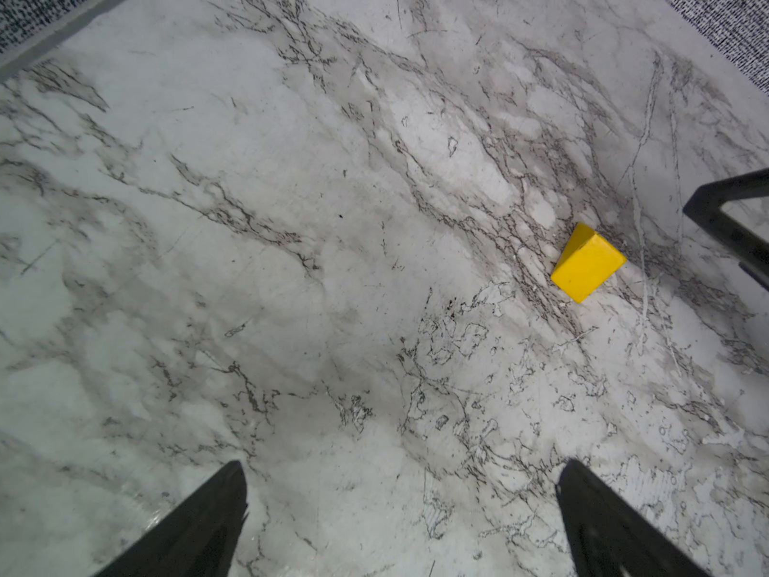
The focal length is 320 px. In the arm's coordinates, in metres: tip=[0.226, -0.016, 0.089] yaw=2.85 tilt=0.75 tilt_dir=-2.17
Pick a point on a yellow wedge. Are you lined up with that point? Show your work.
Yellow wedge: at (587, 262)
Where the gripper would land if lowered vertically: (353, 436)
Gap right in the picture ≈ 0.158 m
Gap up in the picture ≈ 0.101 m
Picture right, in the arm's axes = (cos(yaw), sin(yaw)) = (cos(2.85), sin(2.85)) = (-0.958, 0.287)
Picture up, in the arm's axes = (-sin(yaw), cos(yaw)) = (-0.287, -0.958)
Move = gap right × picture right + gap up × picture up = 0.158 × (-0.958, 0.287) + 0.101 × (-0.287, -0.958) = (-0.180, -0.051) m
New position = tip + move = (0.226, -0.016) + (-0.180, -0.051) = (0.046, -0.067) m
Distance to move = √((-0.180)² + (-0.051)²) = 0.187 m
Lined up (within 0.02 m)? 0.187 ≥ 0.02, so no
